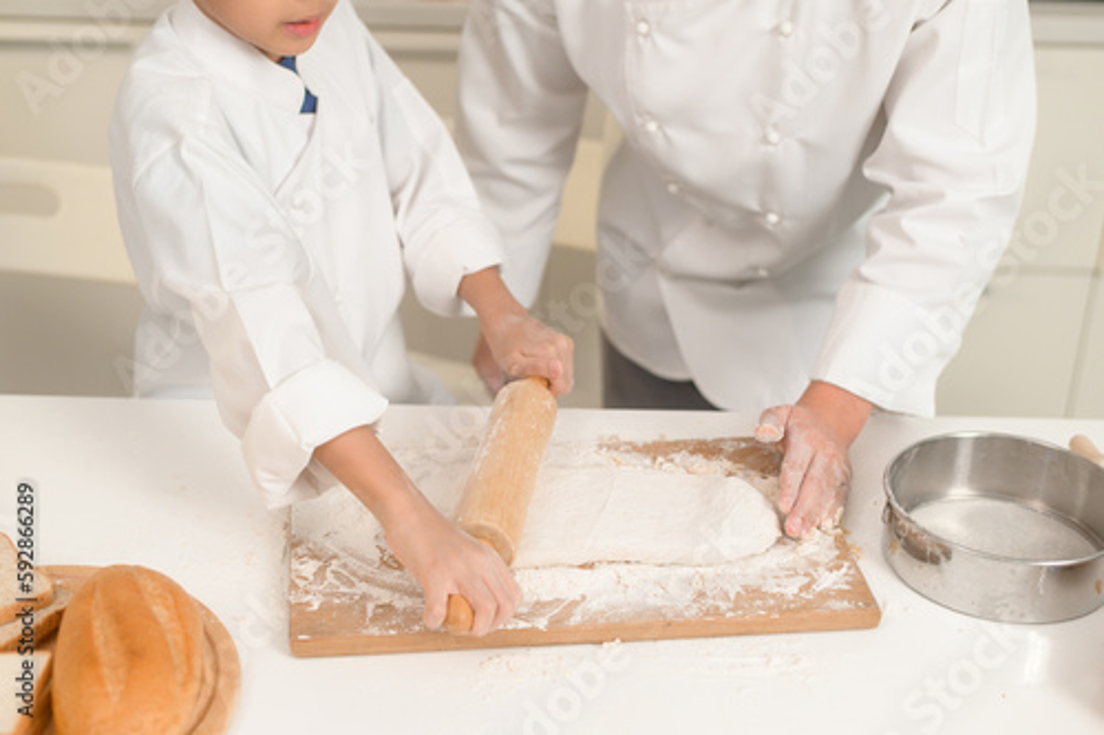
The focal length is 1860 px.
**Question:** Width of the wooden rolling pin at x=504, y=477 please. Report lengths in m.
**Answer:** 0.043 m

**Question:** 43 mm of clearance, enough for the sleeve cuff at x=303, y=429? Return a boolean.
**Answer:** false

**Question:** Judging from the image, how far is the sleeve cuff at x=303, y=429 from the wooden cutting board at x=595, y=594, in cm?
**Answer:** 22.5 cm

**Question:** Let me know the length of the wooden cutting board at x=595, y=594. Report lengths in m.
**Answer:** 0.379 m

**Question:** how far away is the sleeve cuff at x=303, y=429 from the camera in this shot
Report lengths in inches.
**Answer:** 49.2 in

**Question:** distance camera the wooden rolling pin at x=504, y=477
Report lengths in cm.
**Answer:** 127.5 cm

